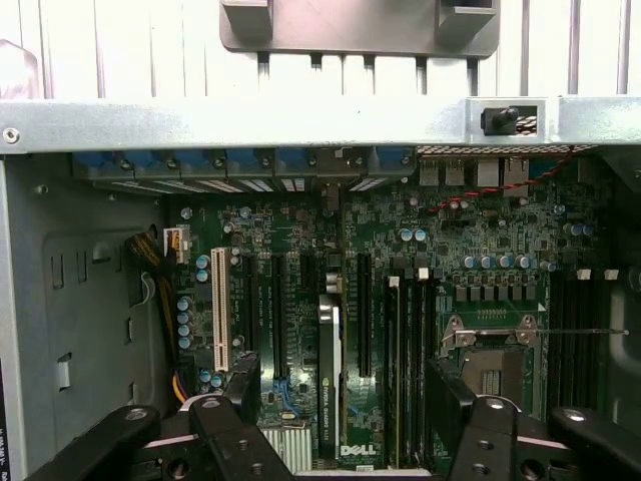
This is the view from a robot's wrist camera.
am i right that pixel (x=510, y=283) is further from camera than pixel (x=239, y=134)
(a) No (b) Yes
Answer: b
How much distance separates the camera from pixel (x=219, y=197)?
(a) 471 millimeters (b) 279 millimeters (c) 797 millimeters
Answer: b
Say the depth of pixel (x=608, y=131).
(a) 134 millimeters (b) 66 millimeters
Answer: a
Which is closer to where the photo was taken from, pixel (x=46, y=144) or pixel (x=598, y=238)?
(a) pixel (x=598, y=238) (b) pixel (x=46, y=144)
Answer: b
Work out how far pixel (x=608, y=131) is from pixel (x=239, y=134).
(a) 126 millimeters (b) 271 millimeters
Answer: a
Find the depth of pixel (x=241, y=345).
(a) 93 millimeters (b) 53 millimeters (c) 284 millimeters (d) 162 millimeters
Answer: c
